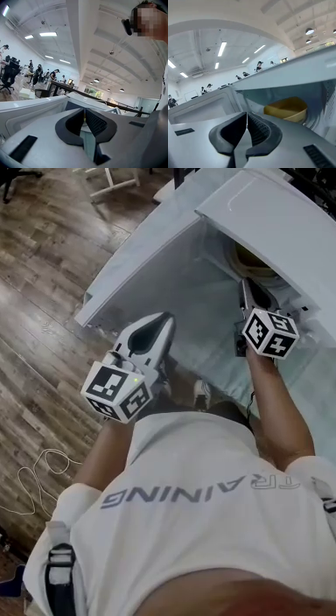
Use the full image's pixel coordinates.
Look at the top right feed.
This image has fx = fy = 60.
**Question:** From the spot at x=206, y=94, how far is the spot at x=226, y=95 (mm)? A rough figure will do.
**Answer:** 79

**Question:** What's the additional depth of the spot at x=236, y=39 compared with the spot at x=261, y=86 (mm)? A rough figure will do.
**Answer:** 2825

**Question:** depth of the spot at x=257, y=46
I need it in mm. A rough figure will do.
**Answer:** 4501

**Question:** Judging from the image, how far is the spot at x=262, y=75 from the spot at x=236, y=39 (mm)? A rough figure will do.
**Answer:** 3980

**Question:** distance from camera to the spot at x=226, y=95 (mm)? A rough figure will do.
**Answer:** 228

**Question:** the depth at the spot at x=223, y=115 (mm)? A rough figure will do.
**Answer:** 216

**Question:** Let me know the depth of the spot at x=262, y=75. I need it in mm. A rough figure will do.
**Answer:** 110

